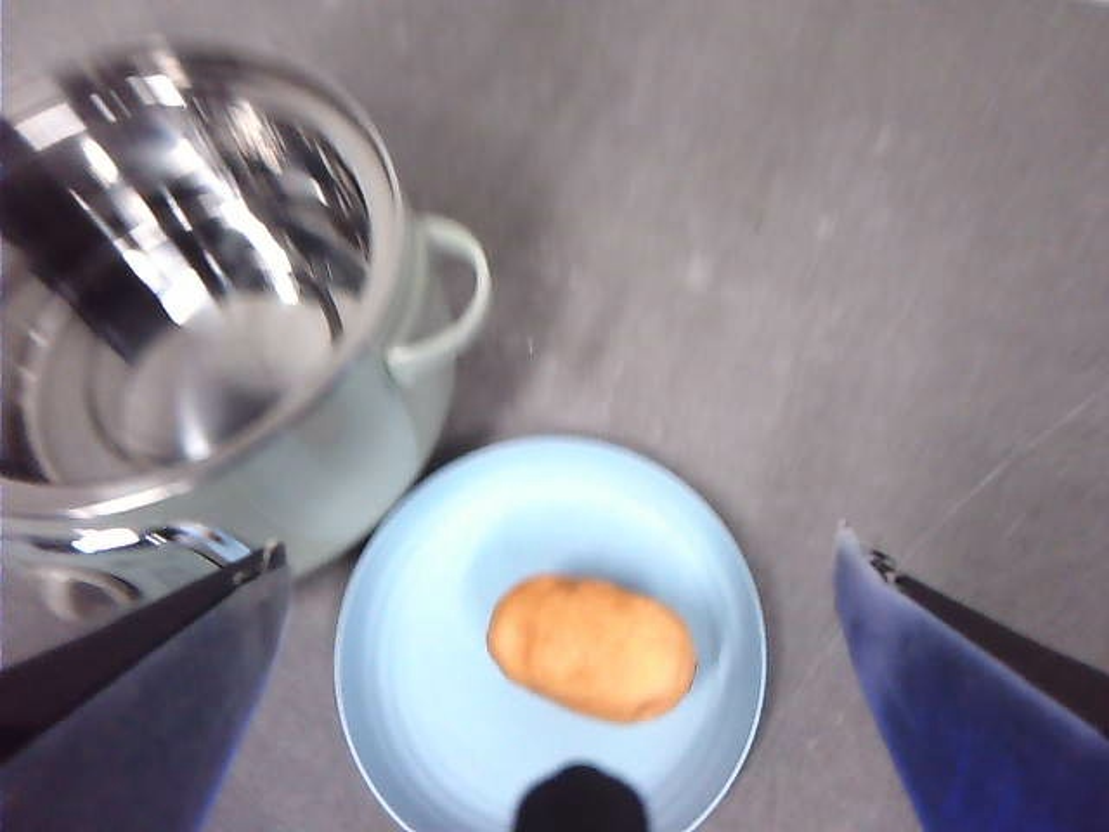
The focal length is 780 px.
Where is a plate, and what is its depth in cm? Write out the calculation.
Location: (447, 741)
Endpoints: (337, 634), (765, 634)
Size in the image = 765 - 337 = 428 px
True size ≈ 20.1 cm
Depth = focal length × true size / size in the image = 780 × 20.1 / 428 = 36.6 cm
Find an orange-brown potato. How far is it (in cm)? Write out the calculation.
Location: (595, 645)
Endpoints: (496, 610), (691, 683)
Size in the image = √((691 - 496)² + (683 - 610)²) = 208 px
True size ≈ 9.0 cm
Depth = focal length × true size / size in the image = 780 × 9.0 / 208 = 33.8 cm
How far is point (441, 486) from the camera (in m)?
0.40
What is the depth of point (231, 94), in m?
0.36
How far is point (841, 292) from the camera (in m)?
0.47
